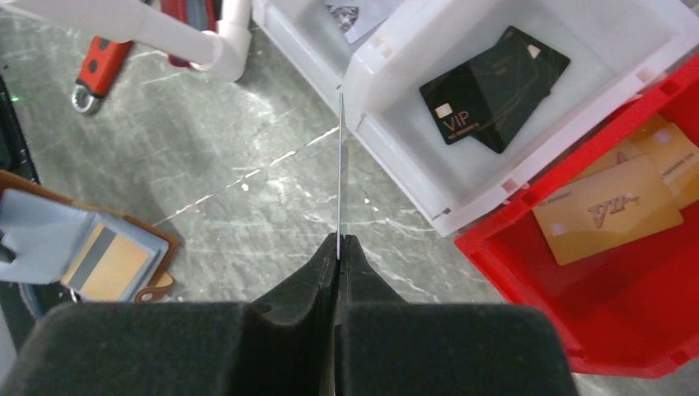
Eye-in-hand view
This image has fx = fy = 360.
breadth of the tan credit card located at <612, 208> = 5.3 cm
